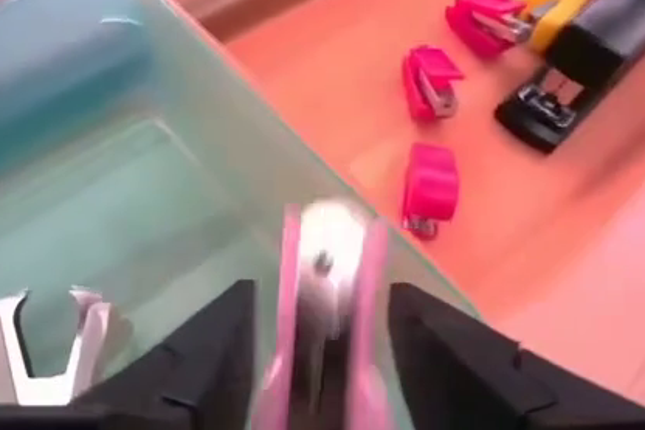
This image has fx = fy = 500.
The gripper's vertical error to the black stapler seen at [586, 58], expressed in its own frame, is 5.1 cm up.
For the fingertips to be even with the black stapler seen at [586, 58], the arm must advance 12.3 cm.
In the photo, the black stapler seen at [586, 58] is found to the right of the gripper.
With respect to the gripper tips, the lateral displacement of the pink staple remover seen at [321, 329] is 0.2 cm left.
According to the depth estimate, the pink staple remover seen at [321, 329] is 9.7 cm from the camera.
